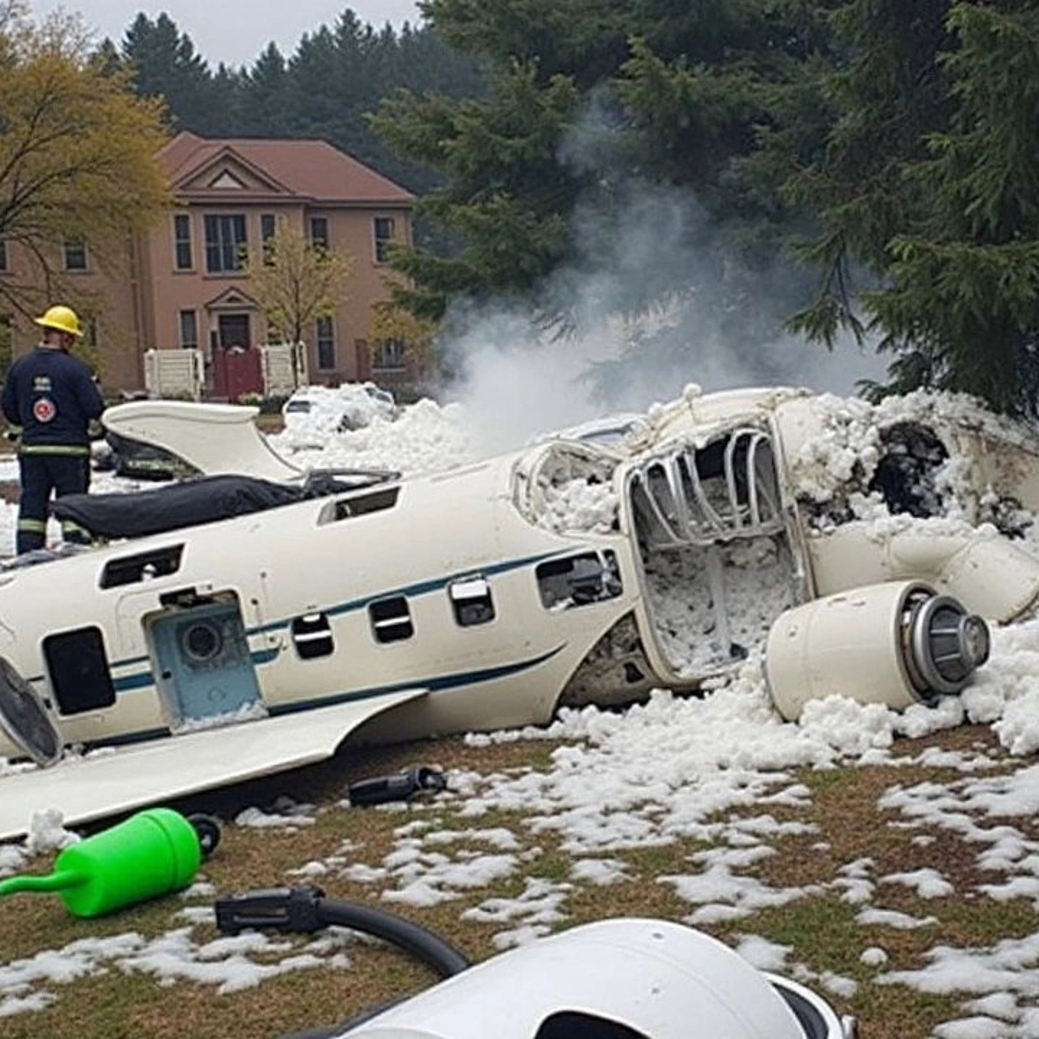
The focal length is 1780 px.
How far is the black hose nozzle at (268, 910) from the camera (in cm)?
592.2
